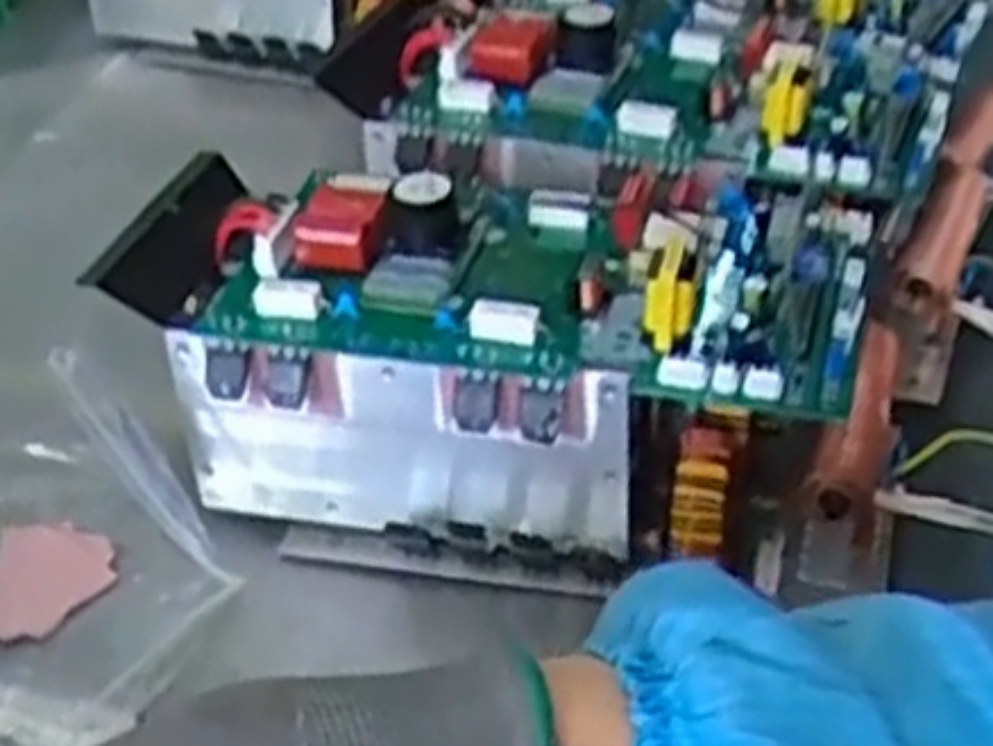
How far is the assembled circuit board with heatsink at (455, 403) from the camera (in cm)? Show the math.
Opposite edges: (78, 278), (863, 333)
Physical span ≈ 30.6 cm
Span in the image = √((863 − 78)² + (333 − 278)²) = 787 px
Focal length ≈ 1480 px
Distance from the camera = focal length × physical span ÷ span in the image = 1480 × 30.6 ÷ 787 = 57.5 cm
